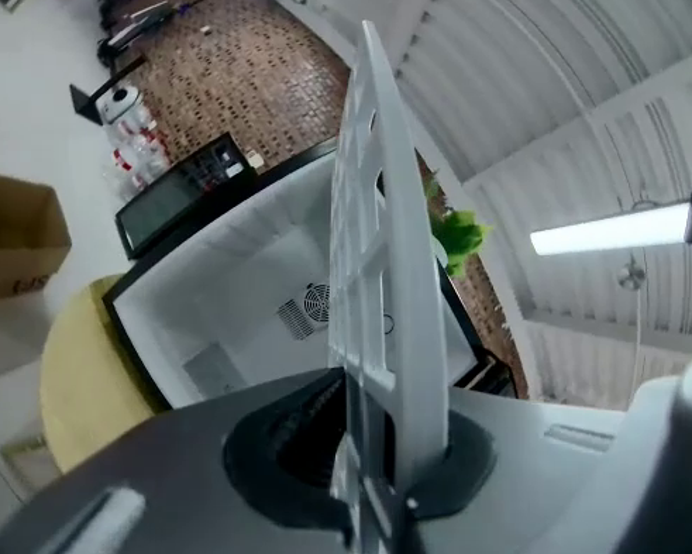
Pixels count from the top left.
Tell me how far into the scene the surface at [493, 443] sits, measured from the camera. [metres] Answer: 0.044
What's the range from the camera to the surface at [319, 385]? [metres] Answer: 0.095
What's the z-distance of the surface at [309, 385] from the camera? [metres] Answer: 0.090
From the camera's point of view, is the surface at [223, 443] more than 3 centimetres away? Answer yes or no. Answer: Yes
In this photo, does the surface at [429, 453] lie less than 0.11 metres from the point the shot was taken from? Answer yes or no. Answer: Yes
